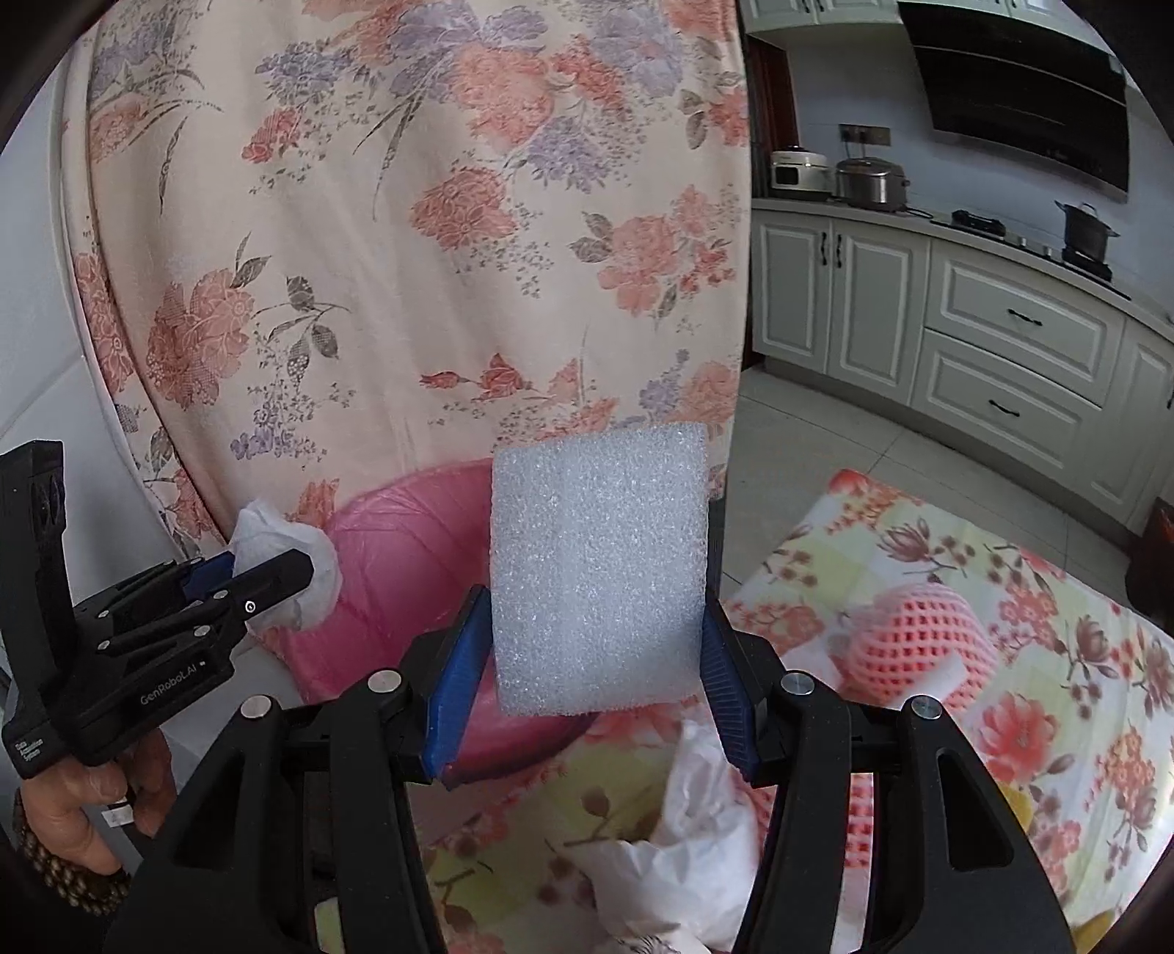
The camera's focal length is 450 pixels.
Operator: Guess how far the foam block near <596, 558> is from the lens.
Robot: 10.0 cm
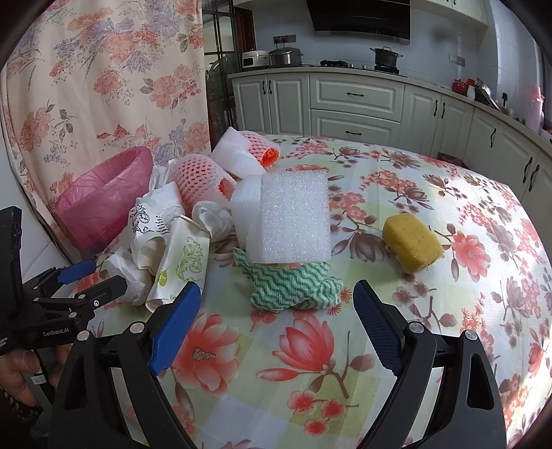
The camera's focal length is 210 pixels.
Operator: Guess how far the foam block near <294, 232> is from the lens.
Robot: 14.3 cm
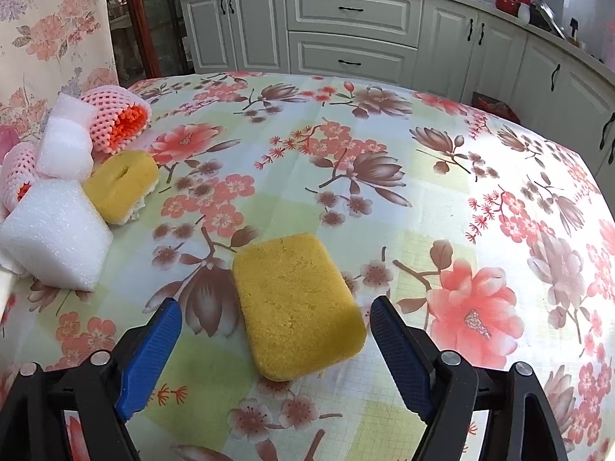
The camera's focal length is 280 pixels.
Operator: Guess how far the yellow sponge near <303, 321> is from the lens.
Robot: 11.3 cm
